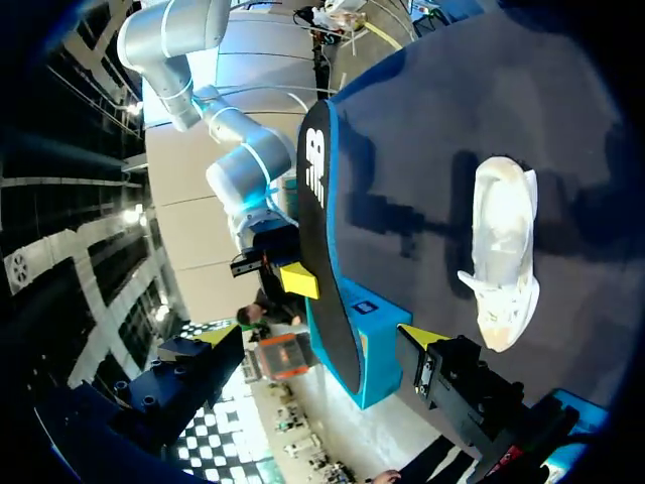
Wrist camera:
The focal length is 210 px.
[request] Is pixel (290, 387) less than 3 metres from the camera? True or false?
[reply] false
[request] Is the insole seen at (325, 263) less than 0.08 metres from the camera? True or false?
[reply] false
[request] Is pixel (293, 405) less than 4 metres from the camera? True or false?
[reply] false
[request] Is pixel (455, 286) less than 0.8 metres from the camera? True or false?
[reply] true
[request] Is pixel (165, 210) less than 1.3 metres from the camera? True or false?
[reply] false
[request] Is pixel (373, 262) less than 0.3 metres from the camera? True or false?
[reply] false
